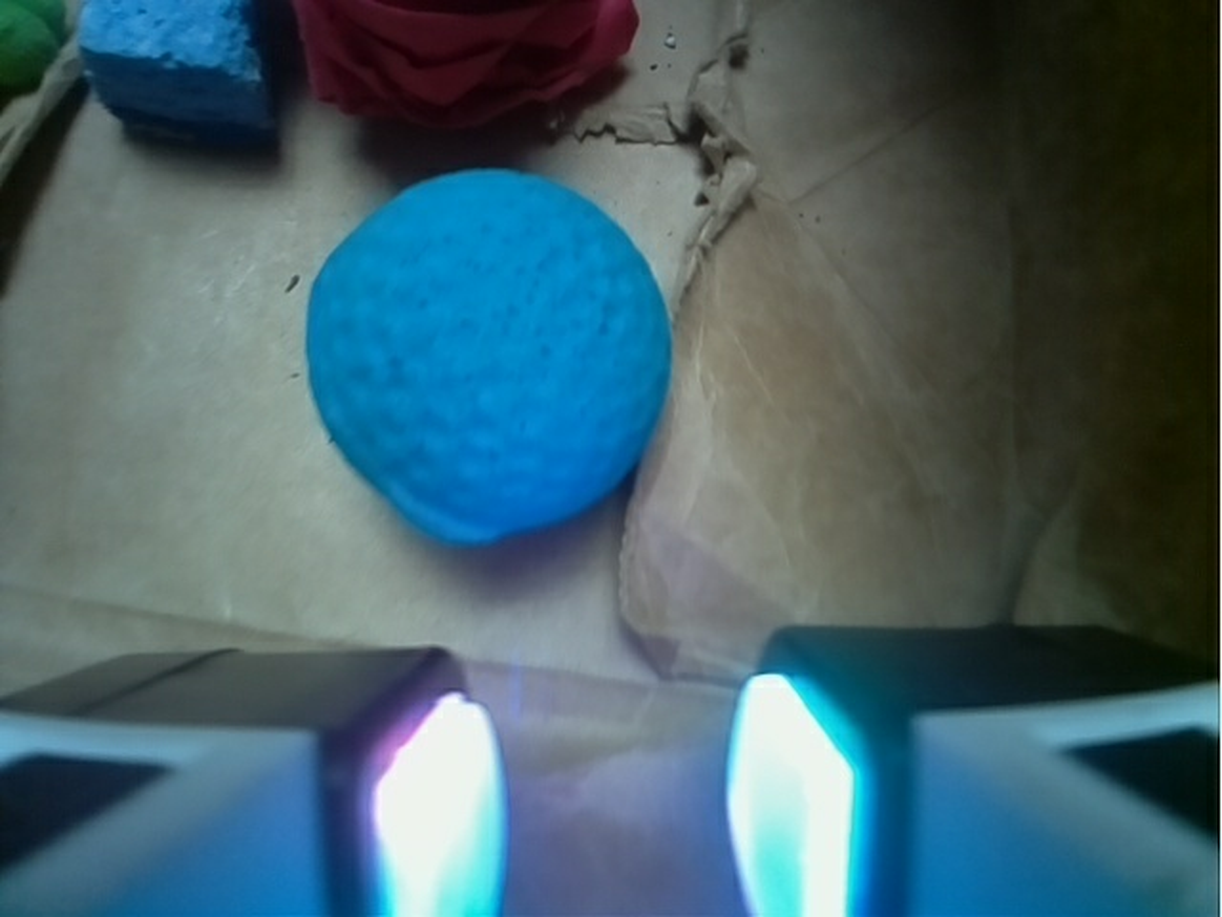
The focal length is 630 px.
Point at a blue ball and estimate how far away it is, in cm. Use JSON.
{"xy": [489, 329], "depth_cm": 5.6}
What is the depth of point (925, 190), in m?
0.100
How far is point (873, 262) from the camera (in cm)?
9.8
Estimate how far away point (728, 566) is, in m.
0.081
